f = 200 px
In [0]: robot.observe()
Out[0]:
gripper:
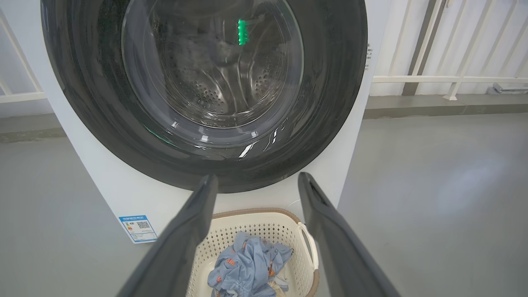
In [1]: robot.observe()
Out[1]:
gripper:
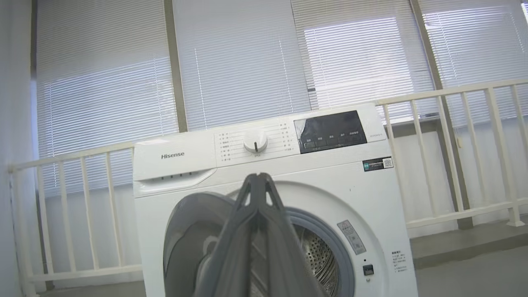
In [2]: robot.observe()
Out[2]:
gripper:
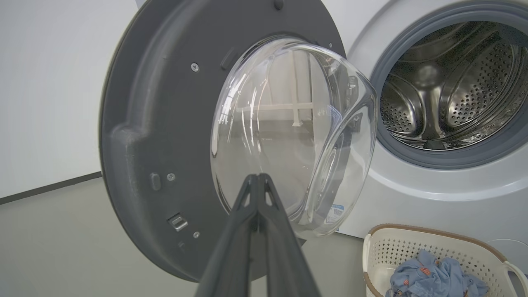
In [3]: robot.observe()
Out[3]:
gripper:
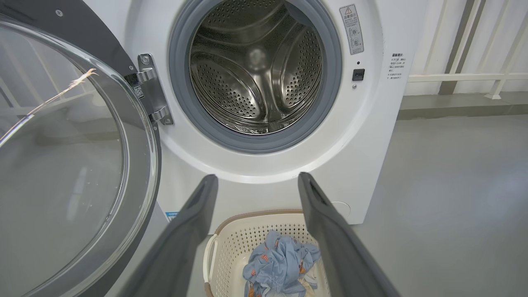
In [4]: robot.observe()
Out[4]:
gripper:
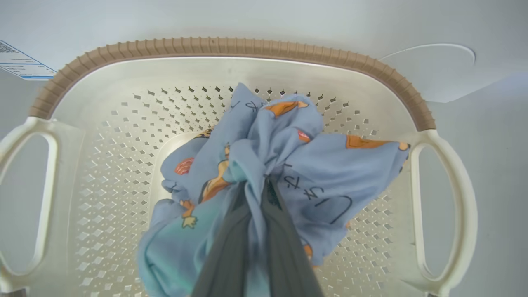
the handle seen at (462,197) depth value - 116 mm
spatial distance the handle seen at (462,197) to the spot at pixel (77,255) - 272 mm
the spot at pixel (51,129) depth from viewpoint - 136 mm
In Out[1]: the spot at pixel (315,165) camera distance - 433 mm
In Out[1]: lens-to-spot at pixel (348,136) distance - 447 mm
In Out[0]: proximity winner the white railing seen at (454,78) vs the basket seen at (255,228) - the basket
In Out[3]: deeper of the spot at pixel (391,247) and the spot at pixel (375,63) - the spot at pixel (391,247)
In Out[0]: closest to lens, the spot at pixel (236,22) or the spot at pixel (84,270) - the spot at pixel (236,22)
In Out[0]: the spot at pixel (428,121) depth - 1258 mm
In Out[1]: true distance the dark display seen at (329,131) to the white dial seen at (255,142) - 166 mm
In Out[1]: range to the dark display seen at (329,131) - 453 mm
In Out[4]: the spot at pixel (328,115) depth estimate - 202 mm
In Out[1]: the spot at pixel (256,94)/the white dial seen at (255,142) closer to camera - the white dial seen at (255,142)
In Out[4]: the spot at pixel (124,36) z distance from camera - 151 mm
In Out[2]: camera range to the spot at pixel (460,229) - 475 mm
